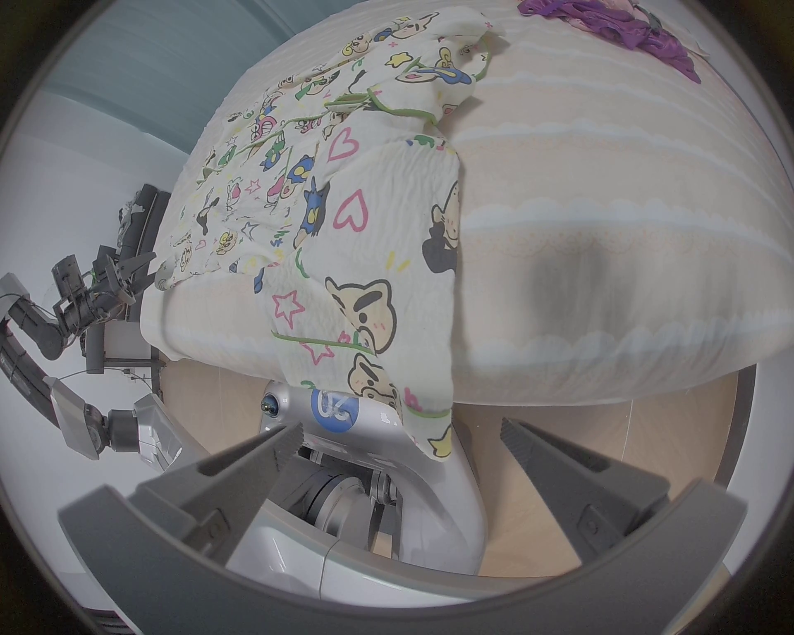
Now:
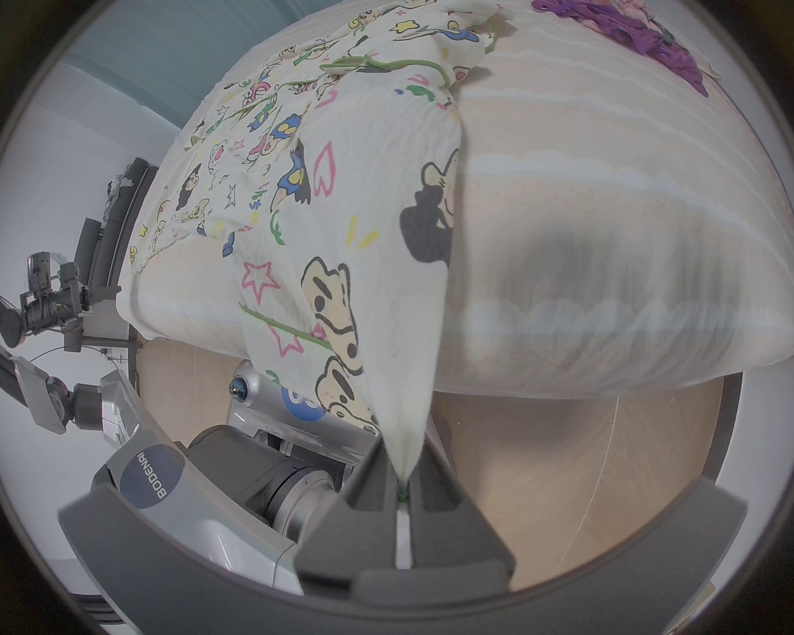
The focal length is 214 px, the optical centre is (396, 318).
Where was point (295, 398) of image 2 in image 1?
[325, 411]
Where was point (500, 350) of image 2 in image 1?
[500, 377]
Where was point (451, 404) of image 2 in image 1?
[471, 410]
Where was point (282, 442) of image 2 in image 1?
[312, 451]
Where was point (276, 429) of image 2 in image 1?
[306, 441]
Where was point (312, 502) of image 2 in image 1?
[347, 505]
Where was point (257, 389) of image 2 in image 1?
[288, 405]
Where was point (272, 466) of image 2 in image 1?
[309, 475]
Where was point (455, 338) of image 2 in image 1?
[464, 370]
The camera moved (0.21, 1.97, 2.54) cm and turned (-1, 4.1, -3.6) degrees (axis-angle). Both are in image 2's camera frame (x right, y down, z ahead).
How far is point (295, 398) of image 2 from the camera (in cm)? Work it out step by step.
Match in image 1: (325, 411)
Lens distortion: too large to triangulate
Estimated depth ≈ 29.7 cm
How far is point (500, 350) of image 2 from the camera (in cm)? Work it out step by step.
Match in image 1: (500, 377)
Lens distortion: too large to triangulate
Estimated depth ≈ 8.6 cm
